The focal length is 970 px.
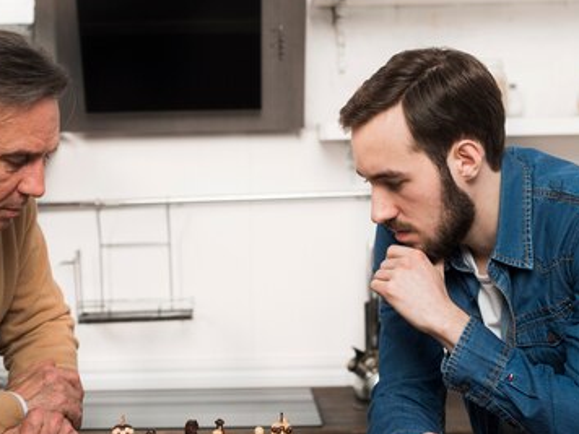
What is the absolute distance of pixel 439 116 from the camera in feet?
5.12

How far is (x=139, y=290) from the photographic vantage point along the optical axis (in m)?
2.93

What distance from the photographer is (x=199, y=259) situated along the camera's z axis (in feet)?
9.68

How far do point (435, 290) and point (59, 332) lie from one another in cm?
86

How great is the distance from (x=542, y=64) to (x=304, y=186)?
31.1 inches

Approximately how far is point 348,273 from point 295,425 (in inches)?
24.6

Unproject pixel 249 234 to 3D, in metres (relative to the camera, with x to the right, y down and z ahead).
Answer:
(-0.12, 0.05, 2.95)

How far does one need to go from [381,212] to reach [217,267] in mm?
1411

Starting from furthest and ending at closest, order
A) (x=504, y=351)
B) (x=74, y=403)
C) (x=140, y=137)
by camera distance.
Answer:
1. (x=140, y=137)
2. (x=74, y=403)
3. (x=504, y=351)

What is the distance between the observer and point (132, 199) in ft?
9.53

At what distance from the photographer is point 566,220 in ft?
5.11

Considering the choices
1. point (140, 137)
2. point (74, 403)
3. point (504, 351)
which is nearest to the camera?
point (504, 351)

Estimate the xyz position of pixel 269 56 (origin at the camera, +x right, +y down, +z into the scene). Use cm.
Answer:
(-6, -46, 280)

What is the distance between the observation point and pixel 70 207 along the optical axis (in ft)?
9.50

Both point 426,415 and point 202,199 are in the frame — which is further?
point 202,199

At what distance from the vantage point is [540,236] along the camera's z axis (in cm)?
160

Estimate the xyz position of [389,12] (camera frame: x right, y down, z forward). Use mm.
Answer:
(294, -606, 2917)

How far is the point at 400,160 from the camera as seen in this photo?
5.14 ft

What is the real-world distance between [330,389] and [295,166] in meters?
0.68

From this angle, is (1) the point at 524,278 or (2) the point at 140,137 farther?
(2) the point at 140,137

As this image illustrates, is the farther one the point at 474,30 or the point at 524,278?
the point at 474,30

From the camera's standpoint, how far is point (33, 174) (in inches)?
66.0

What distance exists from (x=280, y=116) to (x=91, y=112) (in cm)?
55
